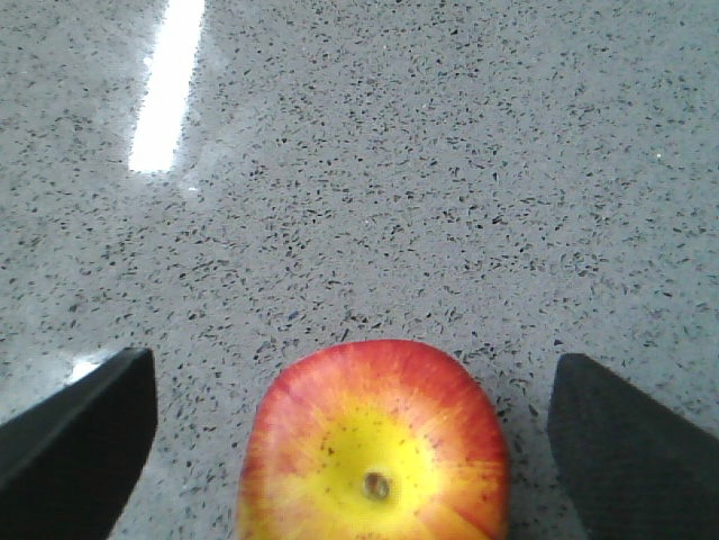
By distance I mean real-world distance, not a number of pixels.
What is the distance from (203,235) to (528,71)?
0.546 ft

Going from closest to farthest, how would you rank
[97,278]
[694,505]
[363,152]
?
1. [694,505]
2. [97,278]
3. [363,152]

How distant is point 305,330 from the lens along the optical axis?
0.206m

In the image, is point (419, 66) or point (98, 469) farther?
point (419, 66)

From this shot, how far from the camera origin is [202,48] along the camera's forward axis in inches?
10.98

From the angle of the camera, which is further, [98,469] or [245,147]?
[245,147]

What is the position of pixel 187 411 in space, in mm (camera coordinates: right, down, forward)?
(-59, 55, 194)

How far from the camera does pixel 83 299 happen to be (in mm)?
216

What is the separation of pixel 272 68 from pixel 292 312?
12.9 centimetres

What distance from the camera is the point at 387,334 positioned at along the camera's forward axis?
0.668ft

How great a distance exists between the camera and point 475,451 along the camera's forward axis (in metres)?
0.123

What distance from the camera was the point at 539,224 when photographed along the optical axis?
0.729 ft

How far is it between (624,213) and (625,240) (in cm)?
1.2

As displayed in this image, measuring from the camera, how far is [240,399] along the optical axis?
0.195 metres

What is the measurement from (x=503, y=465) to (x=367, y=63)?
0.663 ft

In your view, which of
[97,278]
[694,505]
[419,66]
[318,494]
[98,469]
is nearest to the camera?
[694,505]

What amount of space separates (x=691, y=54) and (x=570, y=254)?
0.128m

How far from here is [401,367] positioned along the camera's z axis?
0.137 meters

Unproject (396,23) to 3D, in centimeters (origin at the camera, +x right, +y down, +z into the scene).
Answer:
(2.0, -11.6, 28.1)

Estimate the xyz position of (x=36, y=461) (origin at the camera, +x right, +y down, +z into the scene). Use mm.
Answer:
(-42, 27, 73)

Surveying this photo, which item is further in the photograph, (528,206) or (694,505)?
(528,206)

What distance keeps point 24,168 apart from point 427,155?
0.584 feet

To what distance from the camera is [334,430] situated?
0.423 feet
